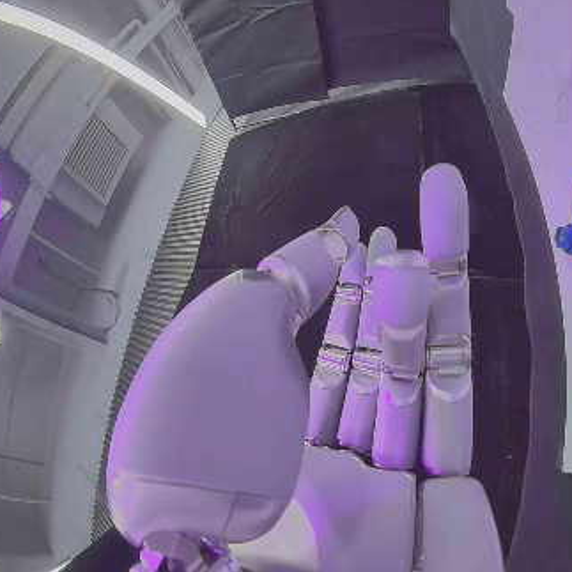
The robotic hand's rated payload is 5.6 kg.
Query: Estimate the camera's range to point 487,404. Measure in feet. Leave out the unit.
Result: 1.8
Query: Where along the depth axis is the point located at 91,165, counting from the camera? Measure in feet. Leave out the unit.
Result: 4.6
Query: Tell me how far into the scene point 126,188 sits, measured from the camera. Measure in feet. Leave out the unit.
Result: 5.8
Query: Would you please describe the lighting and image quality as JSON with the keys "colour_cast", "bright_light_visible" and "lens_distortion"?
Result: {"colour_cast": "purple", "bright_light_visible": true, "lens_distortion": true}
Query: Quick check: how far is point 487,404 from the point located at 91,165? Measure in feet. Leave out the unit.
Result: 8.2
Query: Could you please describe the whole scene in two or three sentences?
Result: A pale robotic hand with jointed fingers and a large thumb fills the middle of the view, seen over a dark surface. To the left there is a ribbed strip, a bright curved light and a grey area with a slatted panel. Along the right edge is a pale surface with a small blue object on it.
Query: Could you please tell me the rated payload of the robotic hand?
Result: 5.6 kg
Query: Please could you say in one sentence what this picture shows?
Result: It shows a wide-angle, close-up view of a pale robotic hand held over a dark surface in an indoor space.
